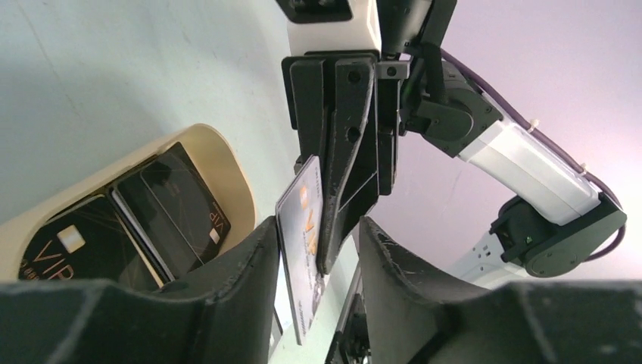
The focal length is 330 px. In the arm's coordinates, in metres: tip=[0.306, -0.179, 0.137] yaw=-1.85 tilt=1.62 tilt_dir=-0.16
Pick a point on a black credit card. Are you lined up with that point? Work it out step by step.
Black credit card: pixel (83, 246)
Going straight down, the gripper lands at: (298, 227)
Offset right in the picture ~ -0.031 m
Offset up in the picture ~ -0.004 m
Picture right, in the arm's axes = (cos(yaw), sin(yaw)) = (cos(-1.85), sin(-1.85)) = (-0.276, -0.961)
Picture up, in the arm's axes = (-sin(yaw), cos(yaw)) = (0.961, -0.276)
Move = offset right * picture right + offset up * picture up = -0.031 * (-0.276, -0.961) + (-0.004) * (0.961, -0.276) = (0.005, 0.031) m
New position = tip + move = (0.306, -0.179) + (0.005, 0.031) = (0.311, -0.148) m
Distance to move = sqrt(0.005**2 + 0.031**2) = 0.031 m
Lined up (within 0.02 m)? 0.031 >= 0.02, so no
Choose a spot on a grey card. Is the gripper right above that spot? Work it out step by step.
Grey card: pixel (300, 205)
Going straight down, the gripper lands at: (298, 227)
Offset right in the picture ~ -0.006 m
Offset up in the picture ~ 0.008 m
Picture right, in the arm's axes = (cos(yaw), sin(yaw)) = (cos(-1.85), sin(-1.85)) = (-0.276, -0.961)
Picture up, in the arm's axes = (-sin(yaw), cos(yaw)) = (0.961, -0.276)
Move = offset right * picture right + offset up * picture up = -0.006 * (-0.276, -0.961) + 0.008 * (0.961, -0.276) = (0.009, 0.004) m
New position = tip + move = (0.306, -0.179) + (0.009, 0.004) = (0.315, -0.175) m
Distance to move = sqrt(0.009**2 + 0.004**2) = 0.010 m
Lined up (within 0.02 m)? 0.010 < 0.02, so yes
